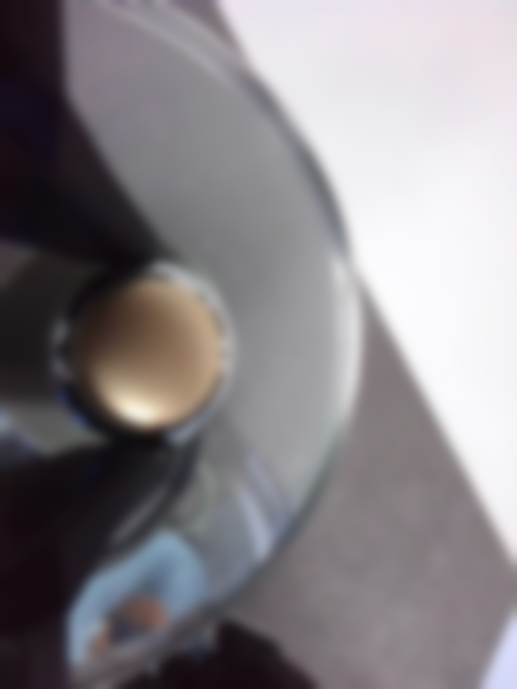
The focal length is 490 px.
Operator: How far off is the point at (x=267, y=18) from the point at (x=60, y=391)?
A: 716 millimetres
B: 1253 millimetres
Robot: A
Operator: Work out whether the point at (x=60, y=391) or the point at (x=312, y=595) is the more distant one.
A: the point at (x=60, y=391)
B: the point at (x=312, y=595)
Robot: B
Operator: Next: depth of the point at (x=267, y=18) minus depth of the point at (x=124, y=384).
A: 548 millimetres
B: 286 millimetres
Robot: A
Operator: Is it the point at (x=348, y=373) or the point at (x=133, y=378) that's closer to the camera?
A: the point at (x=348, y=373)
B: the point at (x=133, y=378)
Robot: B
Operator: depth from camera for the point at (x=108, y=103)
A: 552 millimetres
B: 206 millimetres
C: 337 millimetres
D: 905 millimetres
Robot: A
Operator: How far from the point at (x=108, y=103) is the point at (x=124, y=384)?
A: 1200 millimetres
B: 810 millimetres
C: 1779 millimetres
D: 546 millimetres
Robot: D
